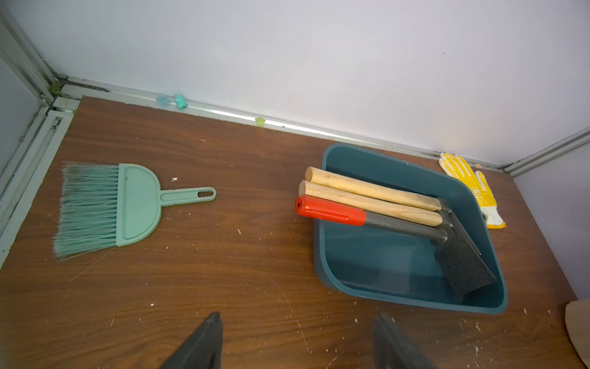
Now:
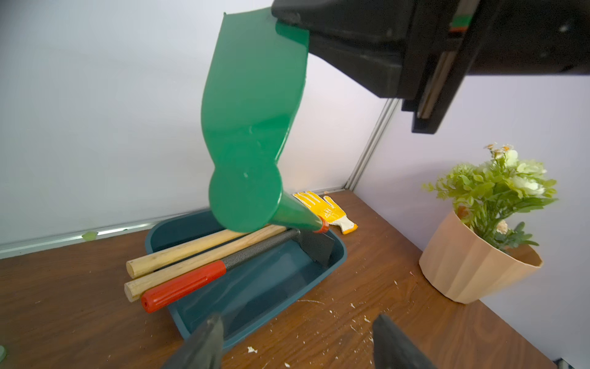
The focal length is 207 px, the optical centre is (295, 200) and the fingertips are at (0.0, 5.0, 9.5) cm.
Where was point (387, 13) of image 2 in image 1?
out of view
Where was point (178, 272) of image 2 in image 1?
[337, 199]
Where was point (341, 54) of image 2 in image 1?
out of view
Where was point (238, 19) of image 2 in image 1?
out of view
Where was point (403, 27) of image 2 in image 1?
out of view
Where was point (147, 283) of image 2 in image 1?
[316, 191]
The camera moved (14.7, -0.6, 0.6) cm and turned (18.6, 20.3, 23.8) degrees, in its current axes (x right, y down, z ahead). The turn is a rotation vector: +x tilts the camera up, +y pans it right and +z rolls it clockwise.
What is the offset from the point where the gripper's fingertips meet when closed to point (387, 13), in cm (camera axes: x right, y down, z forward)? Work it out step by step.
In image 1: out of view, so can't triangulate
Depth ≈ 8.0 cm
Right of the camera ≈ 3.5 cm
Down from the camera ≈ -6.7 cm
Offset = (right, down, depth) - fingertips = (3.5, -6.7, 8.0) - (0.0, 5.0, 9.5) = (3.5, -11.7, -1.5) cm
Between the fingers? no
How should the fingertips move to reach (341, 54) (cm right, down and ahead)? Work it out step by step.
In image 1: out of view, so can't triangulate
Depth ≈ 10.2 cm
Right of the camera ≈ 2.3 cm
Down from the camera ≈ -6.7 cm
Offset = (right, down, depth) - fingertips = (2.3, -6.7, 10.2) - (0.0, 5.0, 9.5) = (2.3, -11.7, 0.7) cm
Between the fingers? no
